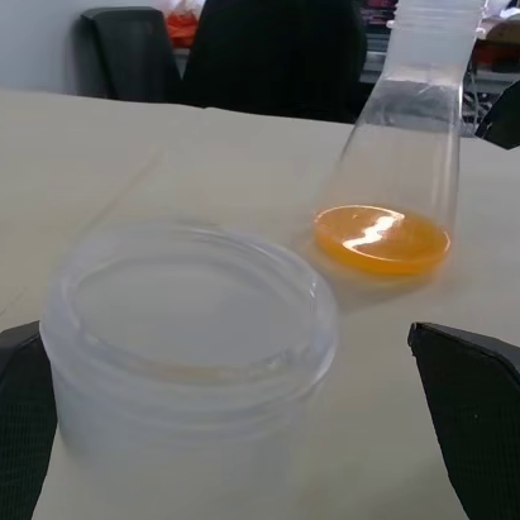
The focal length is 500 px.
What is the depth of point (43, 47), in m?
0.86
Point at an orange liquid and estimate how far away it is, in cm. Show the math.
Position in the image: (409, 247)
Opposite edges: (315, 229), (447, 252)
Size in the image = √((447 - 315)² + (252 - 229)²) = 134 px
Physical size ≈ 8.5 cm
Distance = focal length · physical size / size in the image = 500 · 8.5 / 134 = 31.7 cm
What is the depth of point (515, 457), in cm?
6.8
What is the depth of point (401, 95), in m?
0.27
